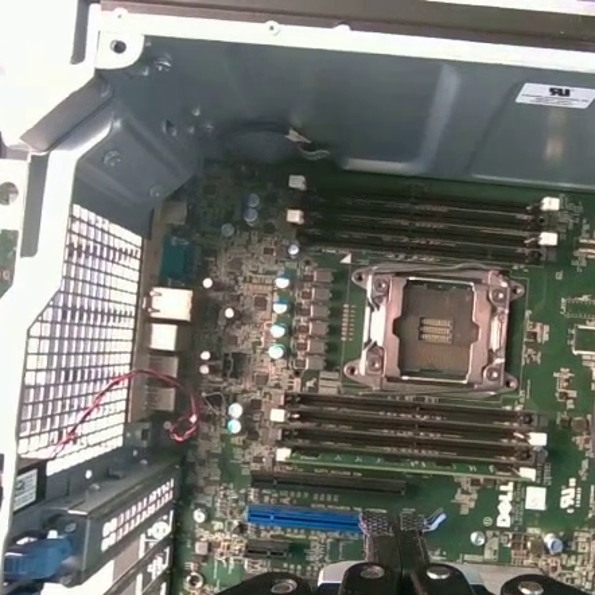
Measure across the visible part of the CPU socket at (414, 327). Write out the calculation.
Physical size ~ 8.5 cm
Edges: (364, 325), (507, 332)
Size in pixels = sqrt((507 - 364)**2 + (332 - 325)**2) = 143 px
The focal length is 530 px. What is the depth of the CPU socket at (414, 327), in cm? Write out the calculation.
Depth = focal length * physical size / size in pixels = 530 * 8.5 / 143 = 31.5 cm
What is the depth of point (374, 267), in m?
0.319
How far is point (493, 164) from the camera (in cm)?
29.7
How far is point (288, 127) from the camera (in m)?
0.272
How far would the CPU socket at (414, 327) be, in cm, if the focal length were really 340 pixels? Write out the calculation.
Depth = focal length * physical size / size in pixels = 340 * 8.5 / 143 = 20.2 cm
